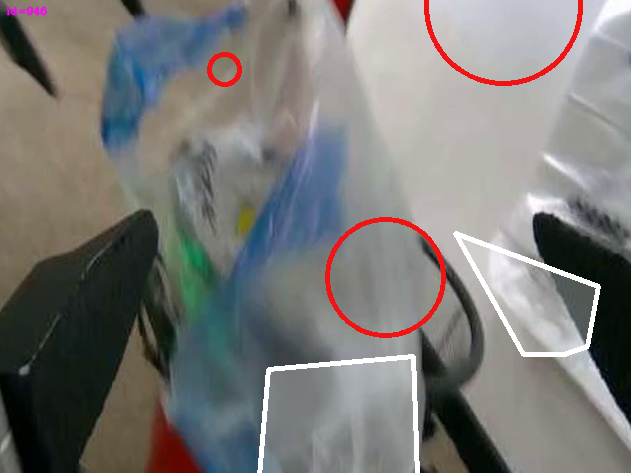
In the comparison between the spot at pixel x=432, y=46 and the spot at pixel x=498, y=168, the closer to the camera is the spot at pixel x=498, y=168.
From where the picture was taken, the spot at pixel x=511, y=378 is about 61.0 cm away.
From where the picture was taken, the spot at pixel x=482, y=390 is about 64.9 cm away.
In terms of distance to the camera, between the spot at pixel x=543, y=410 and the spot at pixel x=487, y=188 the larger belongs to the spot at pixel x=487, y=188.
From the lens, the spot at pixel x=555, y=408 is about 55.3 cm away.
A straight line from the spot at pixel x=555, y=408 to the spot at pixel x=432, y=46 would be 49.1 cm long.
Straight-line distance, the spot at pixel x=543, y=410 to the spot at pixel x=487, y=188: 23.9 cm.
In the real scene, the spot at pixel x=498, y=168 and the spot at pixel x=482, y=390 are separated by 24.0 cm, point to point.
